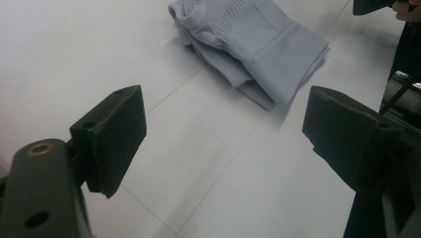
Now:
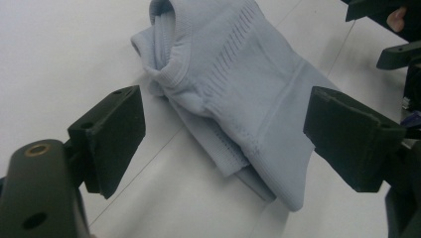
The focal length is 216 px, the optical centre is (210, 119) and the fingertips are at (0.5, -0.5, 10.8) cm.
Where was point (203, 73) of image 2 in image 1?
[216, 21]
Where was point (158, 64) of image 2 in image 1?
[185, 14]
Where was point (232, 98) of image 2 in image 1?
[236, 35]
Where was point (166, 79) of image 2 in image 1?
[191, 20]
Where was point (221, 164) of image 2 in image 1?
[230, 76]
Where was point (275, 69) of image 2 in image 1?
[269, 24]
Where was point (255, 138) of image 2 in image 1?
[252, 55]
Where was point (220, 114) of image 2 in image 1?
[227, 40]
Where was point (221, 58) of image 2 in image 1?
[228, 13]
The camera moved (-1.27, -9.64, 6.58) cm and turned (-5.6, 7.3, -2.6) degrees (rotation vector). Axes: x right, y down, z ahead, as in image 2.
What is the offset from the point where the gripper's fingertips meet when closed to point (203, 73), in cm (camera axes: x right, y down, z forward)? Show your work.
Match in image 1: (216, 21)
Lens distortion: small
Without the rotation = (216, 21) rotated by (5.6, -7.3, 2.6) degrees = (193, -6)
Parallax in y = -6 - 73 = -79 px
Pixels from centre = -6 - 119 = -125 px
Depth = (focal length * move down - pixels from centre * move ahead) / parallax = (216 * (-9.64) - (-125) * 6.58) / (-79) = (-2082.24 - (-822.5)) / (-79) = -1259.74 / (-79) = 15.9 cm
Right of the camera = (x - centre x) * depth / focal length = (203 - 210) * 15.9 / 216 = -0.5 cm
Down from the camera = (y - centre y) * depth / focal length = (73 - 119) * 15.9 / 216 = -3.4 cm
Offset = (right, down, depth) - fingertips = (-0.5, -3.4, 15.9) - (0.5, -0.5, 10.8) = (-1.0, -2.9, 5.1) cm
Would closing now pinch that exact spot? no
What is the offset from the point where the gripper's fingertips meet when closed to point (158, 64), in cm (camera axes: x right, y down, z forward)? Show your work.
Match in image 1: (185, 14)
Lens distortion: small
Without the rotation = (185, 14) rotated by (5.6, -7.3, 2.6) degrees = (160, -18)
Parallax in y = -18 - 64 = -82 px
Pixels from centre = -18 - 119 = -137 px
Depth = (focal length * move down - pixels from centre * move ahead) / parallax = (216 * (-9.64) - (-137) * 6.58) / (-82) = (-2082.24 - (-901.46)) / (-82) = -1180.78 / (-82) = 14.4 cm
Right of the camera = (x - centre x) * depth / focal length = (158 - 210) * 14.4 / 216 = -3.5 cm
Down from the camera = (y - centre y) * depth / focal length = (64 - 119) * 14.4 / 216 = -3.7 cm
Offset = (right, down, depth) - fingertips = (-3.5, -3.7, 14.4) - (0.5, -0.5, 10.8) = (-4.0, -3.2, 3.6) cm
Would closing now pinch that exact spot? no
